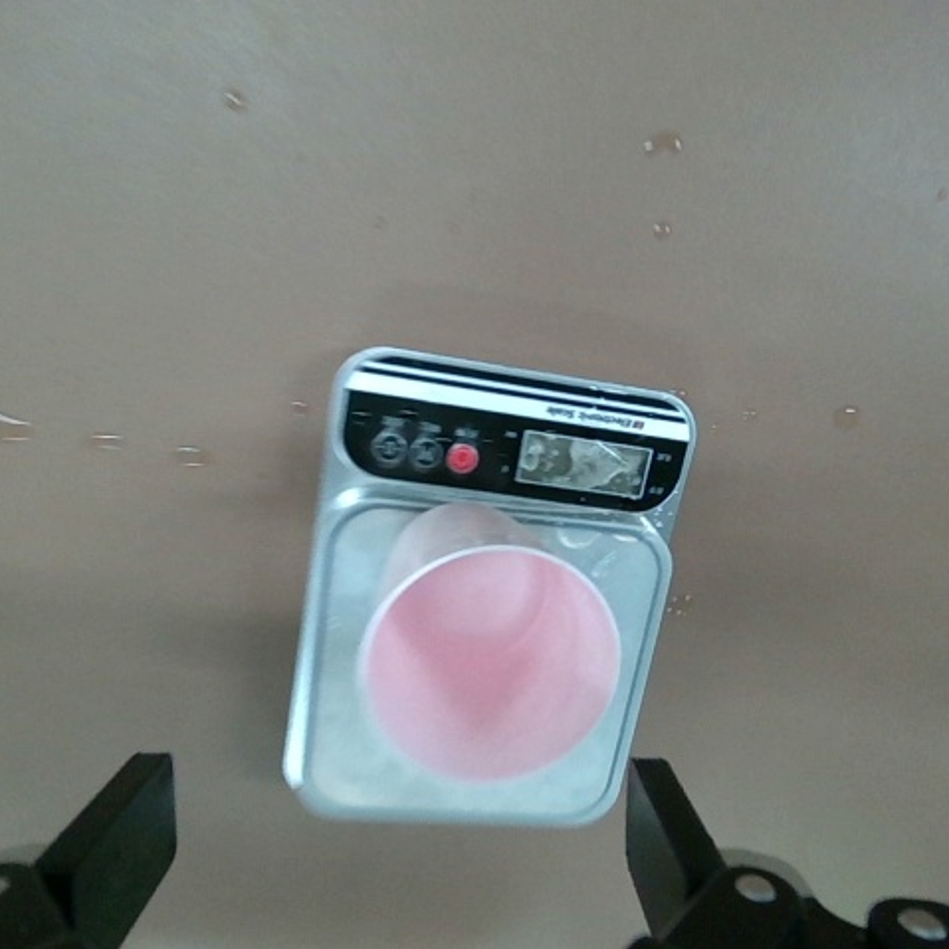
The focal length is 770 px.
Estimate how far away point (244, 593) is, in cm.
33.6
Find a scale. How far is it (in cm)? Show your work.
Position in the image: (557, 474)
Edges: (311, 574), (657, 630)
Apparent size = sqrt((657 - 311)^2 + (630 - 574)^2) = 351 px
True size: about 14.5 cm
Depth = focal length * true size / apparent size = 770 * 14.5 / 351 = 31.8 cm
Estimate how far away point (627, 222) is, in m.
0.307
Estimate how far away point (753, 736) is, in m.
0.393
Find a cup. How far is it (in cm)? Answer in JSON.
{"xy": [492, 652], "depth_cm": 31.8}
